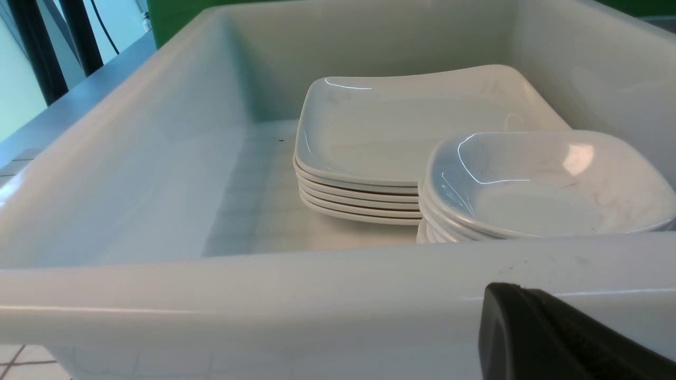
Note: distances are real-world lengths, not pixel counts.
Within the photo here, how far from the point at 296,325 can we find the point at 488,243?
0.214 ft

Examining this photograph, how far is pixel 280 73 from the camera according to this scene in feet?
1.94

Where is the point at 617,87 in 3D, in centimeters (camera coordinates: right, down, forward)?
(21.7, -8.5, 37.6)

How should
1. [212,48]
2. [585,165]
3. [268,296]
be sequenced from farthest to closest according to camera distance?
[212,48] → [585,165] → [268,296]

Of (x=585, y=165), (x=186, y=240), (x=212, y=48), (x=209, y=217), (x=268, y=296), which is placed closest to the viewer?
(x=268, y=296)

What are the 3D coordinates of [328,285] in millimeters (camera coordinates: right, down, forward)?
(-3, 27, 142)

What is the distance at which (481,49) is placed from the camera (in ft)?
1.90

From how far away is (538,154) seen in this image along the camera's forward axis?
1.014 ft

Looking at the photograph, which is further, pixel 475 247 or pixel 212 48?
pixel 212 48

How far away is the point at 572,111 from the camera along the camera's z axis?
0.44 metres

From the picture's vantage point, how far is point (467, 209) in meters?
0.28

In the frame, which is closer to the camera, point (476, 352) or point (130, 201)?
point (476, 352)

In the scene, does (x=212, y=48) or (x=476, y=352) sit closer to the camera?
(x=476, y=352)

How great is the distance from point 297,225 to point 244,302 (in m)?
0.28

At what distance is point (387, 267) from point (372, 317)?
0.057 ft

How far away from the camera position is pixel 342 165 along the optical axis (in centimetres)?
40.4

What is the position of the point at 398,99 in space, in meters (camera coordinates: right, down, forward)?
(0.063, -0.104, 0.515)

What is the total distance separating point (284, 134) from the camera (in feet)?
1.91

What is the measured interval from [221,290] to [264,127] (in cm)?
47.7

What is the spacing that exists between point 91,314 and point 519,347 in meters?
0.12

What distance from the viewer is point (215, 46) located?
20.09 inches

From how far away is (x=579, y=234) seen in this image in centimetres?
25.6

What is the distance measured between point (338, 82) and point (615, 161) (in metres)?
0.31
